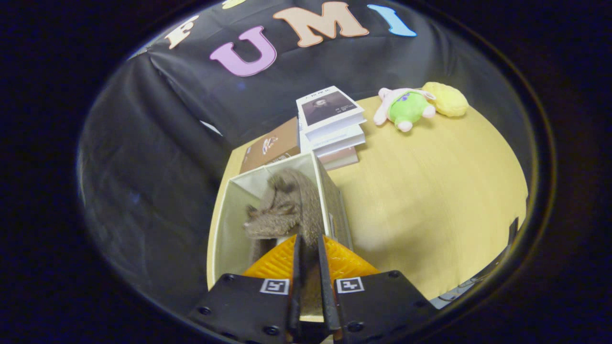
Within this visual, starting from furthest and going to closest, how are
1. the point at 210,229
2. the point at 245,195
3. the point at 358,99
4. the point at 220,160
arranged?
the point at 220,160, the point at 358,99, the point at 210,229, the point at 245,195

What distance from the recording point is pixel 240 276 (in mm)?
67

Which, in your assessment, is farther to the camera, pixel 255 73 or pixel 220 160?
pixel 220 160

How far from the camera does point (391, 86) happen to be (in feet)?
1.925

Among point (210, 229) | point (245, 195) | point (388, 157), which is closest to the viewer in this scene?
point (245, 195)

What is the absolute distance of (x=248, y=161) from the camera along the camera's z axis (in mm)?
523

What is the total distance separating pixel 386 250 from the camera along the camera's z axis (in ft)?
0.841

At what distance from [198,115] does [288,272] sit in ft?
3.229

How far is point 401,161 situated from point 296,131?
0.314 meters

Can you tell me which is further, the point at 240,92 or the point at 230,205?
the point at 240,92

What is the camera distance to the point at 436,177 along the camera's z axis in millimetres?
287

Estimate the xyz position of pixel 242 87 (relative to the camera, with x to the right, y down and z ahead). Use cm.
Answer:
(-33.4, -51.6, 60.3)

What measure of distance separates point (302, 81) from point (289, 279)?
0.799 metres

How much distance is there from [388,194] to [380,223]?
0.264 ft

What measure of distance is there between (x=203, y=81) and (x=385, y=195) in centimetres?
97.2

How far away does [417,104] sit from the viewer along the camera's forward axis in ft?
1.004

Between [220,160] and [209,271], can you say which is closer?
[209,271]

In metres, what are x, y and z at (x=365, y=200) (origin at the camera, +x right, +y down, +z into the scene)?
(0.126, 0.059, 0.340)

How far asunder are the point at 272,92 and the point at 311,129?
48.4cm

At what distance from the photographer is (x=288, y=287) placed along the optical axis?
6.1cm

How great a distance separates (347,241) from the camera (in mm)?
268

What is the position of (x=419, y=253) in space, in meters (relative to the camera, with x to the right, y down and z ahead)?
(0.217, 0.172, 0.218)

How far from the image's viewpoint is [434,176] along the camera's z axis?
0.290 meters
